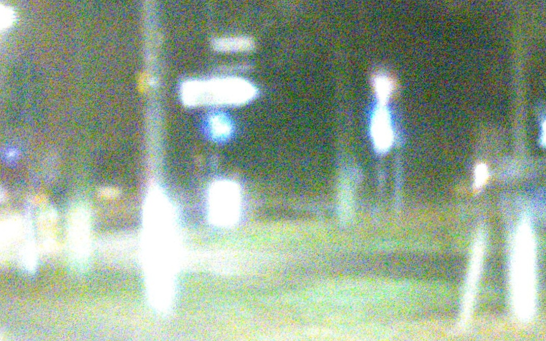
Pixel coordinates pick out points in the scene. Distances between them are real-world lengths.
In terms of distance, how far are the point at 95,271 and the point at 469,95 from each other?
81.8 ft

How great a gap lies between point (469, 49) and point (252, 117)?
1181cm

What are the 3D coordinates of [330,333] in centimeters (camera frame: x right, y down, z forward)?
(48, 135, 1489)

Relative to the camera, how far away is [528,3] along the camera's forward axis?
14126mm

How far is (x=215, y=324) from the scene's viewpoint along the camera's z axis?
633 inches

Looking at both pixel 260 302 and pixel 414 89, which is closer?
pixel 260 302

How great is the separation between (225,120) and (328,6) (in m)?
3.11

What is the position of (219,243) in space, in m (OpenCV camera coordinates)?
(-1.00, 1.34, 33.39)

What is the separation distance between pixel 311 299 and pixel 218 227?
17.4 m

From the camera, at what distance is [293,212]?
1433 inches

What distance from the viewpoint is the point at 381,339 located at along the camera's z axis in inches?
563

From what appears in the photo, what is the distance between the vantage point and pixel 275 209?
3635 cm

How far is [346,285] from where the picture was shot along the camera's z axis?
20.7 metres

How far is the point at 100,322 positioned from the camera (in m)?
16.8

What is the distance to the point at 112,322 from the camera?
16.7 meters

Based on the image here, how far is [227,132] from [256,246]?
5.81 m

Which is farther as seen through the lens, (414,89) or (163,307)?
(414,89)

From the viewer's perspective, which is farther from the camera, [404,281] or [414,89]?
[414,89]

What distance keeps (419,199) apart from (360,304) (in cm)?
2848

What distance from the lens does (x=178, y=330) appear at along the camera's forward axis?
15568 mm

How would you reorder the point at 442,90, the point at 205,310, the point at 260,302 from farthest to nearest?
the point at 442,90 → the point at 260,302 → the point at 205,310

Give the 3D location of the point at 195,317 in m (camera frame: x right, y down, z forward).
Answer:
(-0.74, 1.39, 17.07)

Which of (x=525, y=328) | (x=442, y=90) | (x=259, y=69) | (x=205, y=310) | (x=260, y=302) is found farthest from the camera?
(x=442, y=90)
